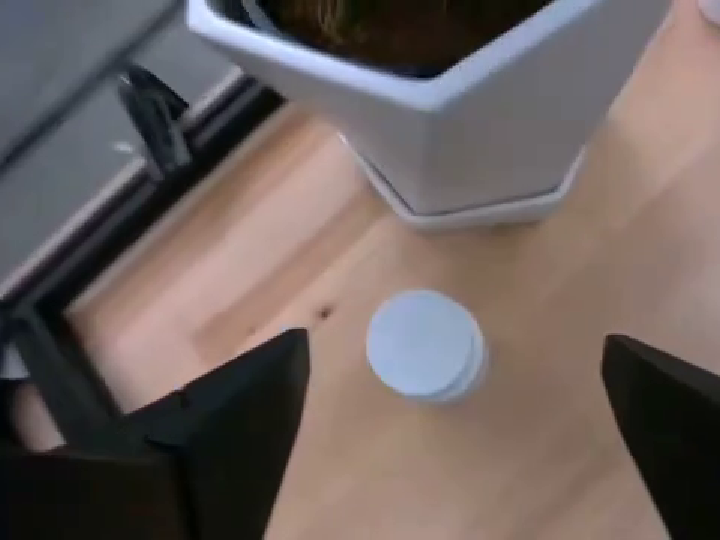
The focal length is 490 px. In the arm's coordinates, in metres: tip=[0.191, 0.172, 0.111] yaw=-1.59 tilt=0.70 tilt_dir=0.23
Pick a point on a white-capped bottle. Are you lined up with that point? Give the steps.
White-capped bottle: pixel (425, 344)
Where the gripper would land if it went straight down: (499, 399)
Offset right in the image ≈ -0.021 m
Offset up in the image ≈ 0.014 m
Image right, in the arm's axes = (cos(yaw), sin(yaw)) = (cos(-1.59), sin(-1.59)) = (-0.019, -1.000)
Image up, in the arm's axes = (-sin(yaw), cos(yaw)) = (1.000, -0.019)
Move = offset right * image right + offset up * image up = -0.021 * (-0.019, -1.000) + 0.014 * (1.000, -0.019) = (0.014, 0.021) m
Target = tip + move = (0.191, 0.172) + (0.014, 0.021) = (0.205, 0.193) m
Distance to move = sqrt(0.014^2 + 0.021^2) = 0.025 m
Lined up (within 0.02 m)? 0.025 >= 0.02, so no
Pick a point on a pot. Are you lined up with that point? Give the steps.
Pot: pixel (447, 105)
Where the gripper would land if it went straight down: (499, 399)
Offset right in the image ≈ 0.000 m
Offset up in the image ≈ 0.055 m
Image right, in the arm's axes = (cos(yaw), sin(yaw)) = (cos(-1.59), sin(-1.59)) = (-0.019, -1.000)
Image up, in the arm's axes = (-sin(yaw), cos(yaw)) = (1.000, -0.019)
Move = offset right * image right + offset up * image up = 0.000 * (-0.019, -1.000) + 0.055 * (1.000, -0.019) = (0.055, -0.001) m
Target = tip + move = (0.191, 0.172) + (0.055, -0.001) = (0.246, 0.171) m
Distance to move = sqrt(0.055^2 + (-0.001)^2) = 0.055 m
Lined up (within 0.02 m)? 0.055 >= 0.02, so no
